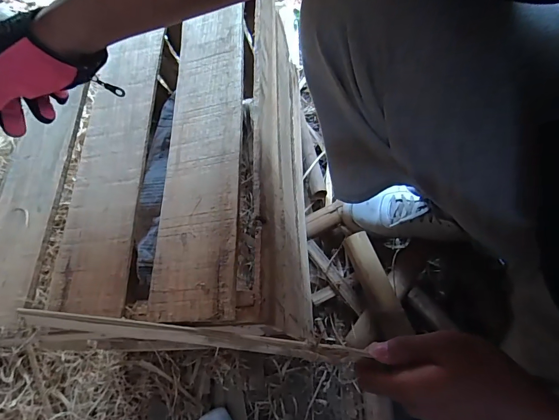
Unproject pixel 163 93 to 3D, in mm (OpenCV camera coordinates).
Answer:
(-274, -275, 848)

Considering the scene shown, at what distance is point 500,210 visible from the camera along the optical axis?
358mm

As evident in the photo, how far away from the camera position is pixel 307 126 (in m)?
0.870

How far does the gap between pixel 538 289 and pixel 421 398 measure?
24.9 centimetres

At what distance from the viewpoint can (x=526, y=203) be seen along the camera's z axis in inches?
13.46

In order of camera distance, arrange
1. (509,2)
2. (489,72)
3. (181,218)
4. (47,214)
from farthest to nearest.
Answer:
(47,214)
(181,218)
(489,72)
(509,2)

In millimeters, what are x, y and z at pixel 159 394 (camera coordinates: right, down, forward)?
(-222, 341, 664)

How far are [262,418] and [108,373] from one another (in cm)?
30.2

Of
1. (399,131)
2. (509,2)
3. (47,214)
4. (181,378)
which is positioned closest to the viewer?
(509,2)

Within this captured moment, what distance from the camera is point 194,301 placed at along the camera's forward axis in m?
0.346

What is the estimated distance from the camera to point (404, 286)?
2.094 feet

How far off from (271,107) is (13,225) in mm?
364

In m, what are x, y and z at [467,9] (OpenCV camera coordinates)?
(0.135, -0.143, 0.257)

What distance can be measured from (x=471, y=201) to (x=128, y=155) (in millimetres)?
393

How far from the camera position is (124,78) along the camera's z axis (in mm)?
500

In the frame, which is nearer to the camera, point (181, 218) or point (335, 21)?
point (335, 21)

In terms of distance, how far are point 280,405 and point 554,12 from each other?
2.193 ft

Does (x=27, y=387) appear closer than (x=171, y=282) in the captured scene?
No

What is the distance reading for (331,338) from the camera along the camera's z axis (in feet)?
2.235

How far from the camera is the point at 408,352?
300 mm

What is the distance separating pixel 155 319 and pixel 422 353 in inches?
9.60

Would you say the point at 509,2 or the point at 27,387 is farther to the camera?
the point at 27,387

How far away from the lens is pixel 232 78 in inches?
17.90
